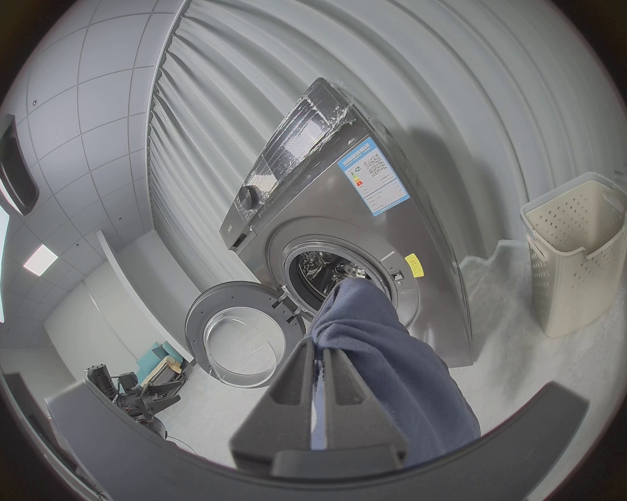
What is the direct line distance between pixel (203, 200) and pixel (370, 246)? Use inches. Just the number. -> 65.6
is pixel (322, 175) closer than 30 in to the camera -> yes
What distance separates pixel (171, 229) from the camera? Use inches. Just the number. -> 94.7
